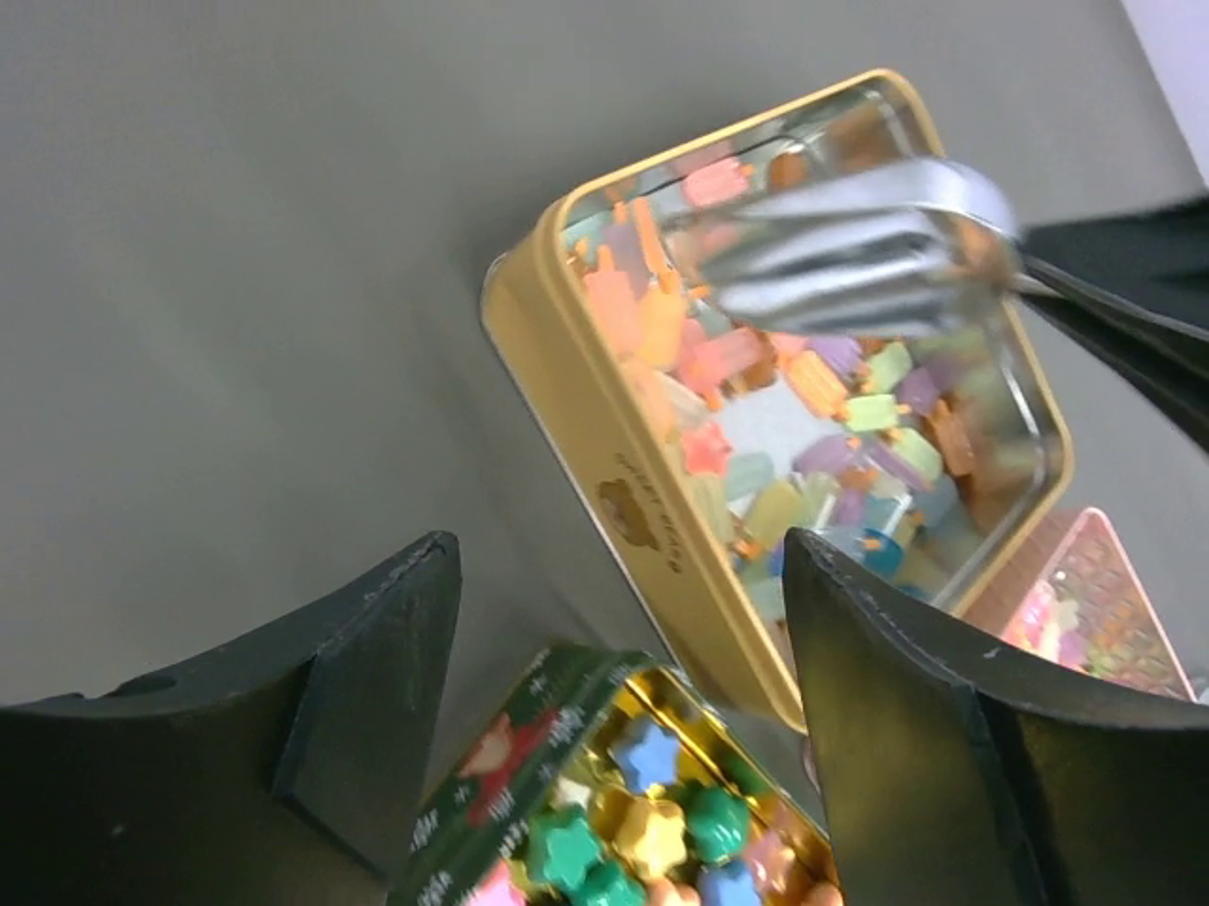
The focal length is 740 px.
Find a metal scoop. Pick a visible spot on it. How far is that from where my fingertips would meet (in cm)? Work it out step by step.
Where the fingertips would meet: at (618, 549), depth ≈ 14.9 cm
Metal scoop: at (896, 250), depth ≈ 21.6 cm
Ahead = object depth - fingertip depth = 21.6 - 14.9 = 6.7 cm
Right of the fingertips ≈ 8.2 cm
Down from the fingertips ≈ -7.9 cm
Straight-line distance = √(ahead² + right² + down²) = √(6.7² + 8.2² + (-7.9)²) = 13.2 cm
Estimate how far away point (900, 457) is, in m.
0.319
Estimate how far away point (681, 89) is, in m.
0.294
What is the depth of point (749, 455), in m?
0.275
